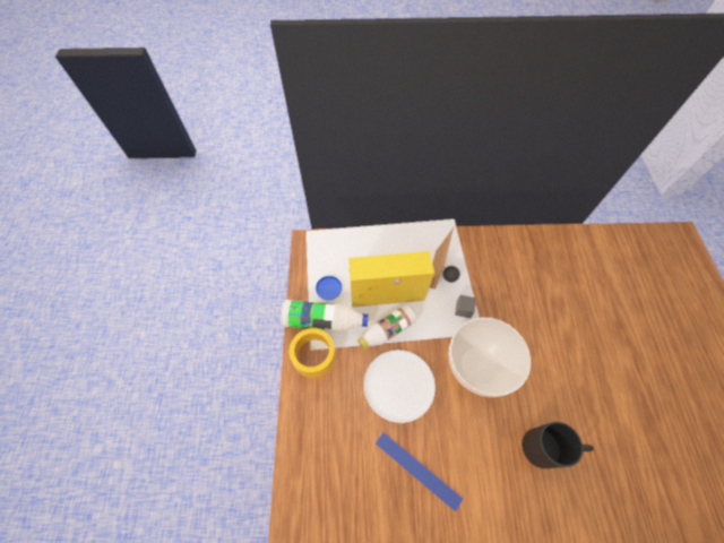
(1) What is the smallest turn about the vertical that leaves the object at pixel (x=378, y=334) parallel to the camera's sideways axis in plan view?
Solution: About 33 deg
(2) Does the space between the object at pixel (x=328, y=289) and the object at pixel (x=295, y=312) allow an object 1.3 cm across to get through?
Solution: Yes
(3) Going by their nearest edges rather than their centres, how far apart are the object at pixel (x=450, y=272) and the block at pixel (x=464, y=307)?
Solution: About 4.2 cm
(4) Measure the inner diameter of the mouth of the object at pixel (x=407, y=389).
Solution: About 15.0 cm
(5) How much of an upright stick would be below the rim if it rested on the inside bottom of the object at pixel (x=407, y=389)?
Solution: About 0.8 cm
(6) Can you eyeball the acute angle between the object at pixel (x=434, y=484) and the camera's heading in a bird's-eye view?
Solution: About 51 deg
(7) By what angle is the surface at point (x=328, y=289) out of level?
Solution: About 0 deg
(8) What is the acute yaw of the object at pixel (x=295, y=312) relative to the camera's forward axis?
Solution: About 84 deg
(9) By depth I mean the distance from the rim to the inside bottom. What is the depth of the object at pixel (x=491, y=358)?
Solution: About 8.1 cm
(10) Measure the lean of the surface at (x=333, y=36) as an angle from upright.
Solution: About 0 deg
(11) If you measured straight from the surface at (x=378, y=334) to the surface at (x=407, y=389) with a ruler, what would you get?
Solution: About 13.5 cm
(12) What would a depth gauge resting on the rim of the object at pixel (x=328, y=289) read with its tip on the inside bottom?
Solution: About 0.8 cm
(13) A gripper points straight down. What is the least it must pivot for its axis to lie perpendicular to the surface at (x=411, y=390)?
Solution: About 0 deg
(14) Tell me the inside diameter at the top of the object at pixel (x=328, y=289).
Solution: About 6.3 cm
